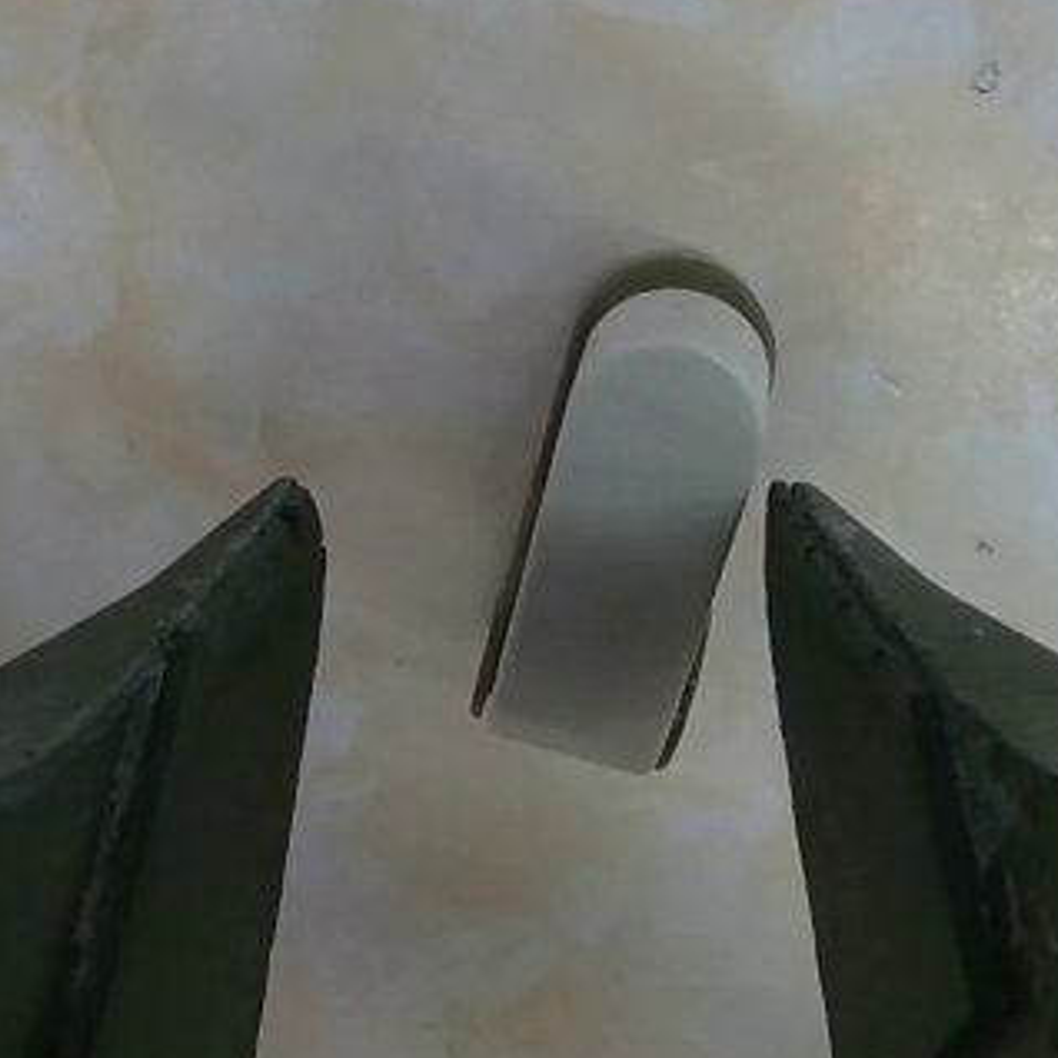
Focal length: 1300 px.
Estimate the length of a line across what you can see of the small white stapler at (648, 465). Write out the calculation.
Actual size: about 6.7 cm
Endpoints: (569, 753), (705, 259)
Size in the image = sqrt((705 - 569)^2 + (753 - 259)^2) = 512 px
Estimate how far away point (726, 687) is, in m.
0.19
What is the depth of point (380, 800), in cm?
19.9
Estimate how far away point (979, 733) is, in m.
0.08
